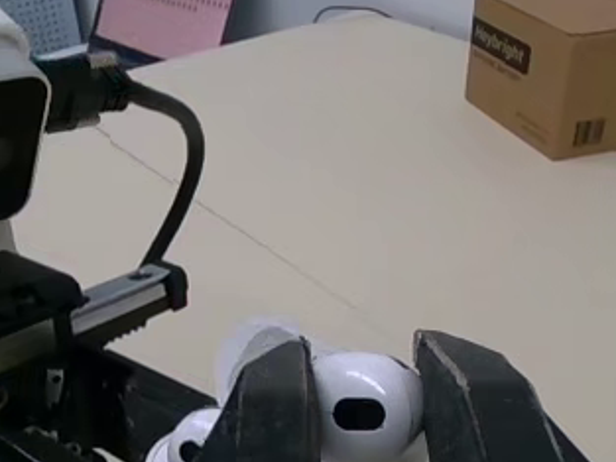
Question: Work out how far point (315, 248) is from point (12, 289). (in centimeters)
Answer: 30.8 centimeters

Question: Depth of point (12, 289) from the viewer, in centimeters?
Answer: 17.5 centimeters

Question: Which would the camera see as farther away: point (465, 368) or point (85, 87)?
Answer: point (85, 87)

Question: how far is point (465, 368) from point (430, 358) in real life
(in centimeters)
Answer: 0.9 centimeters

